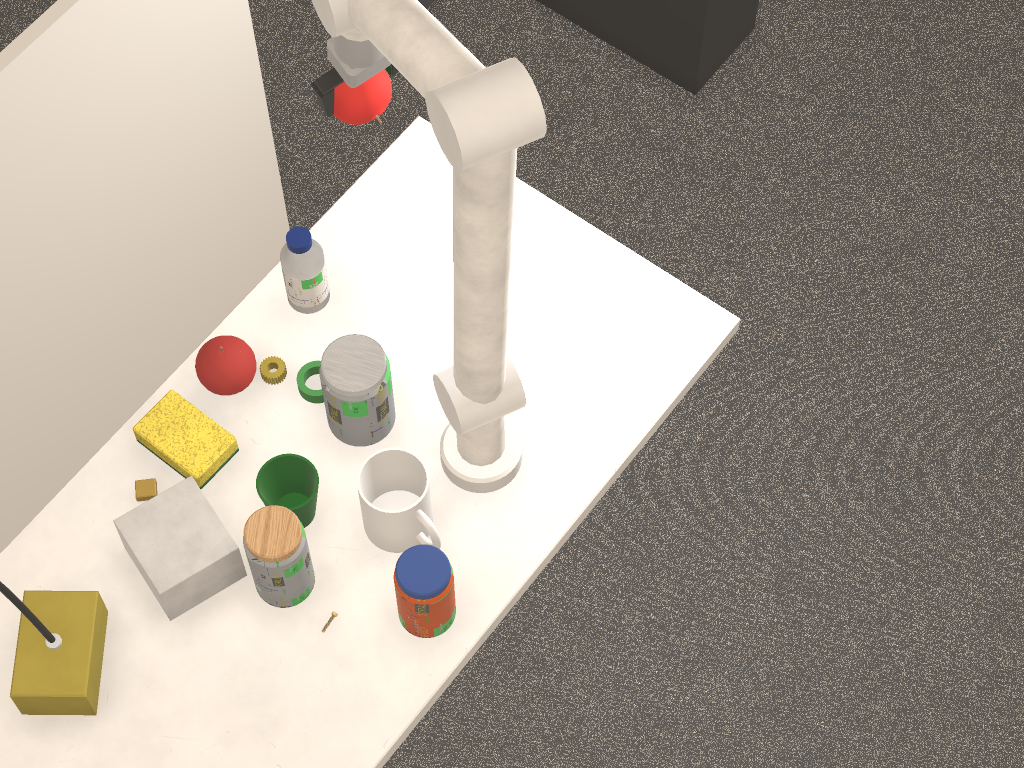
**Checking: how far is the jar at (x=357, y=390) from my camera right now?**
2.23 m

**Checking: how far is the gear at (x=270, y=365) from my camera right now?**
2.39 m

**Checking: how far is the sponge at (x=186, y=438) from my camera right now?**
2.32 m

**Checking: how far is the box at (x=181, y=547) from my camera right now?**
2.20 m

**Checking: how far is the spot at (x=477, y=138) from my camera right now?**
1.66 m

